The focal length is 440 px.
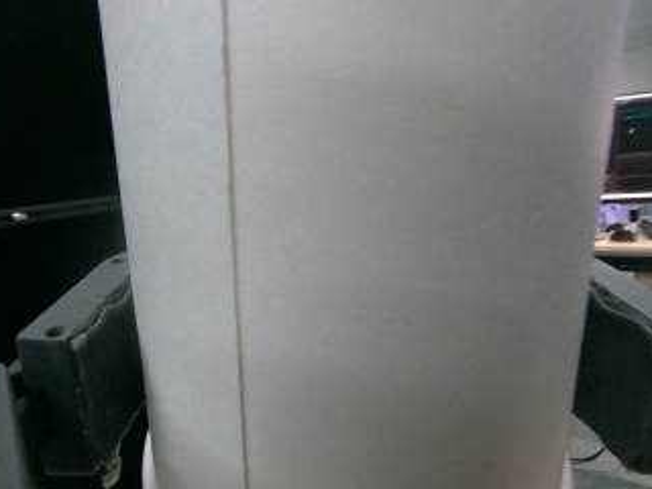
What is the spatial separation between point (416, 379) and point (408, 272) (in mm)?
14

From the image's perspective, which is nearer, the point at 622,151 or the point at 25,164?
the point at 25,164

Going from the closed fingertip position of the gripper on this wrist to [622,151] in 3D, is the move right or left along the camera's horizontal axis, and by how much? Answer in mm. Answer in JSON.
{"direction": "right", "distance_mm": 1012}

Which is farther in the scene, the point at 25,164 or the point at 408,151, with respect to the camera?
the point at 25,164

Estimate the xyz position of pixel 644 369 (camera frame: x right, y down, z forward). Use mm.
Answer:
(46, 18, 66)

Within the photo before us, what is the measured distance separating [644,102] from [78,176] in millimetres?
1770

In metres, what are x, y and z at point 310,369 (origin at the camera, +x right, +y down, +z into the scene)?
(-0.002, 0.015, 0.052)

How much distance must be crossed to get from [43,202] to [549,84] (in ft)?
3.988

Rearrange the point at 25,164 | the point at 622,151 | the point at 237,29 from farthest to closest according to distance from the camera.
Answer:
the point at 622,151
the point at 25,164
the point at 237,29

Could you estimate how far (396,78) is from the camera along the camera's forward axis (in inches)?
1.75

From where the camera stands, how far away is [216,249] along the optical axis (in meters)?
0.051

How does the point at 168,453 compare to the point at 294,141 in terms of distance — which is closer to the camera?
the point at 294,141

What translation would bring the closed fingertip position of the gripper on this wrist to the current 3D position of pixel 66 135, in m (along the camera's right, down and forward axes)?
(-0.660, -0.282, 0.973)

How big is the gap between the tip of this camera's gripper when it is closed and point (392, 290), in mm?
63

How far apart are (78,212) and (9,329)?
31.4 centimetres

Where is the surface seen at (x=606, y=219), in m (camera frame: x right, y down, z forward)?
(1.000, -0.091, 1.614)

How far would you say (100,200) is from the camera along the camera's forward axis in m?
1.150

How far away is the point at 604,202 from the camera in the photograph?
1.603 metres

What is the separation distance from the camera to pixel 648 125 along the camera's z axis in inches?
59.58

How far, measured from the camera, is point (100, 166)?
116.6 centimetres

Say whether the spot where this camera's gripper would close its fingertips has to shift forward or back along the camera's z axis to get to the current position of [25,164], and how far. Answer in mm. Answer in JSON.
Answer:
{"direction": "forward", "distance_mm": 889}

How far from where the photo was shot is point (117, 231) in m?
1.203

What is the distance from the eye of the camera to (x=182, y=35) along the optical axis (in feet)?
0.151

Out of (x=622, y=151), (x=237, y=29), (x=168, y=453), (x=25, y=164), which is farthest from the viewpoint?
(x=622, y=151)

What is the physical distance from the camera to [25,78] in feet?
3.311

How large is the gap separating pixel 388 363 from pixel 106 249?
1276mm

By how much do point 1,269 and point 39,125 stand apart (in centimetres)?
35.5
